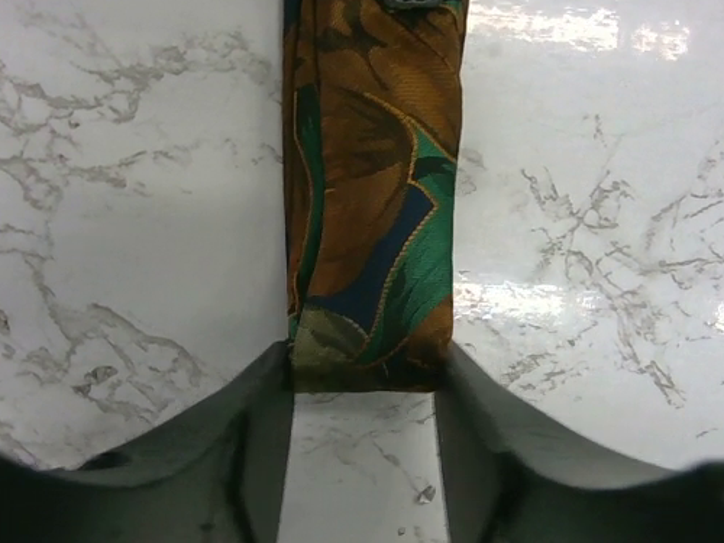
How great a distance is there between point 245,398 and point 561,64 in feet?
0.367

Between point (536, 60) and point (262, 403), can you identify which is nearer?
point (262, 403)

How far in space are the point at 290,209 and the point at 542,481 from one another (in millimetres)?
95

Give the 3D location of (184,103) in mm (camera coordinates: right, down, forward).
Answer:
(-43, -41, 140)

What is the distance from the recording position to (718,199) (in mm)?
154

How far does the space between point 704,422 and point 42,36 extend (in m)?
0.209

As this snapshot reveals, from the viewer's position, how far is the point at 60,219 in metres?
0.144

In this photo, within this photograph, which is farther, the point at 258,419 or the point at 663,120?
the point at 663,120

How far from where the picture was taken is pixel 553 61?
0.143 metres

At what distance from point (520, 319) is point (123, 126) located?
11.5cm

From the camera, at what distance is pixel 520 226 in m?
0.152

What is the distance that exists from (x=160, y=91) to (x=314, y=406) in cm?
9.1

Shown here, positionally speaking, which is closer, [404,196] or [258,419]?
[258,419]

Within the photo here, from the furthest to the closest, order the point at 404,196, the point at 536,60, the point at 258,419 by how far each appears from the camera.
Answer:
the point at 536,60 → the point at 404,196 → the point at 258,419

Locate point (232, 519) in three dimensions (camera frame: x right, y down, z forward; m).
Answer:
(-0.019, 0.036, 0.081)

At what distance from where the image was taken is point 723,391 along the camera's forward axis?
16.8 centimetres

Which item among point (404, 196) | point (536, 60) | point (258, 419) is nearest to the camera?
point (258, 419)

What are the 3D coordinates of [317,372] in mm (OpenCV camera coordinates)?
(-10, 24, 132)

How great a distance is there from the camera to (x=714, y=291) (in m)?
0.160

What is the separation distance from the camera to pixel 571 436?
0.085 metres

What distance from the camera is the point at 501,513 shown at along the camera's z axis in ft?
0.239

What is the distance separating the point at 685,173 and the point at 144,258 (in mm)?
146

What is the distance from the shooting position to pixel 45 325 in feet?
0.491
